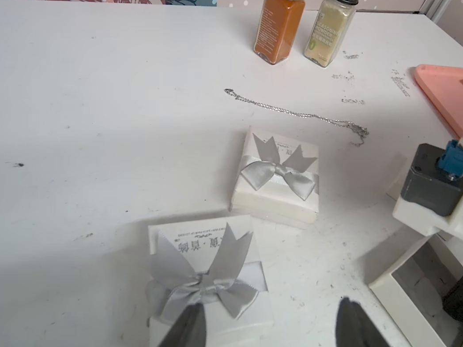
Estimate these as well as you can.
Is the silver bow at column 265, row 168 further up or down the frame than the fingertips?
In the frame, the silver bow at column 265, row 168 appears further up.
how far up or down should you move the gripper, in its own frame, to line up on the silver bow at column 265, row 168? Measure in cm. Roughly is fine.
It's 4 centimetres down in the gripper's frame.
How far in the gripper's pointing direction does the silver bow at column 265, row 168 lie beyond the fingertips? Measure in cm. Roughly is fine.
16 centimetres from the fingertips.
